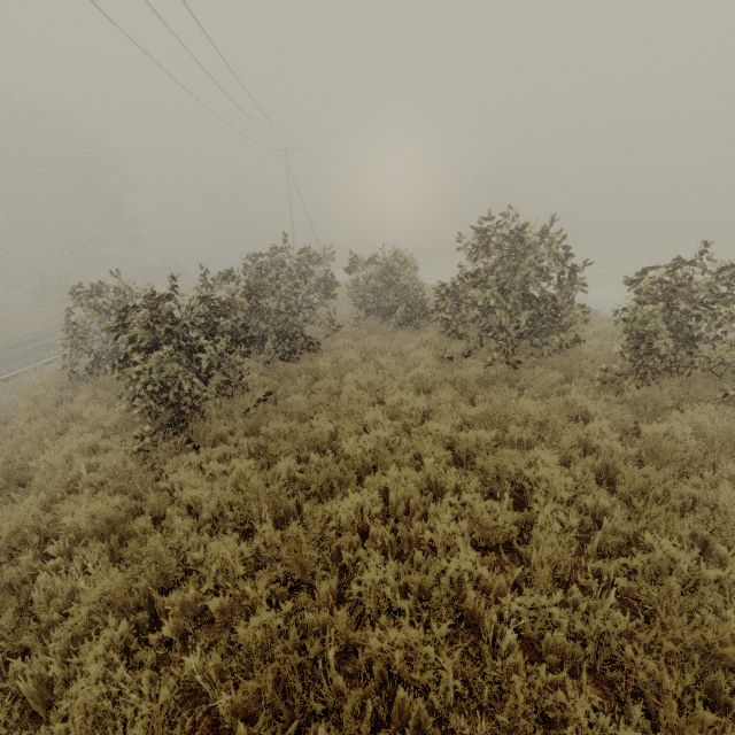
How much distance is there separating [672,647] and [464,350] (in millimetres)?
8878

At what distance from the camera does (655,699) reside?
103 inches

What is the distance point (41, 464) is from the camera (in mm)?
6199

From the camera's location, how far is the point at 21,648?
3.64m

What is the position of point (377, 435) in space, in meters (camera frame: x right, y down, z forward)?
(0.16, 1.15, 6.21)

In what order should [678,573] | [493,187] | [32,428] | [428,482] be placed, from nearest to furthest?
1. [678,573]
2. [428,482]
3. [32,428]
4. [493,187]

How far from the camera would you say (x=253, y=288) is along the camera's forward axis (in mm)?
10266

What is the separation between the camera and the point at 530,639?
11.1 ft

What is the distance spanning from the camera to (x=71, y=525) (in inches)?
184

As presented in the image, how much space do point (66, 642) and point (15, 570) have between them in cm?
170

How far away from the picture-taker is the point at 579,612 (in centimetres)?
334

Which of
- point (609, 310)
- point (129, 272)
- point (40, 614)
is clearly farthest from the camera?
point (129, 272)

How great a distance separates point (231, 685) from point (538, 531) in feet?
10.5

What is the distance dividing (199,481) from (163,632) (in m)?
2.10

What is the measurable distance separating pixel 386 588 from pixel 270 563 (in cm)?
168

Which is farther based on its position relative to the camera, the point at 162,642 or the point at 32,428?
the point at 32,428

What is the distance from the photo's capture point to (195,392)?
6.21 metres

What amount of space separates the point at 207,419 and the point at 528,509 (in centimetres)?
656

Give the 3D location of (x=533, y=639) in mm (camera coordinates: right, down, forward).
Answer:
(1504, 2461, 3330)

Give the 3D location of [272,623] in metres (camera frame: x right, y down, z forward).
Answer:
(-0.84, 2.28, 3.28)

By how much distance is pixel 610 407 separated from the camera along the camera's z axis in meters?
6.26

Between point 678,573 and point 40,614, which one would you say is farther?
point 40,614

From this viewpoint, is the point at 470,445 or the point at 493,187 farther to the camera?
the point at 493,187
